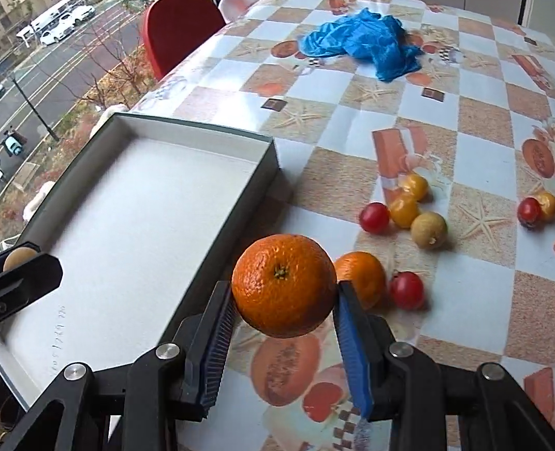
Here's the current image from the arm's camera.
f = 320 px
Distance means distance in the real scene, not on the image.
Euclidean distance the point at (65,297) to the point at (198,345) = 23 cm
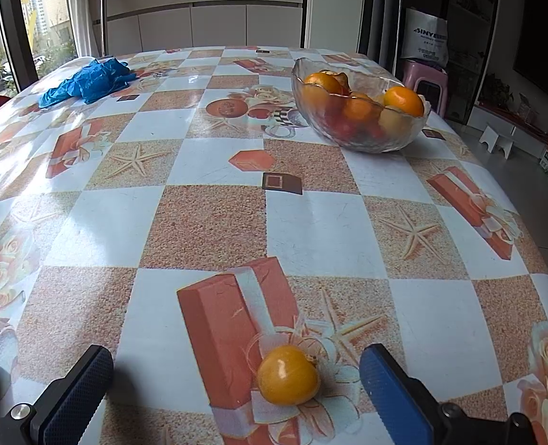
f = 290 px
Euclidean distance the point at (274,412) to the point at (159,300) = 7 cm
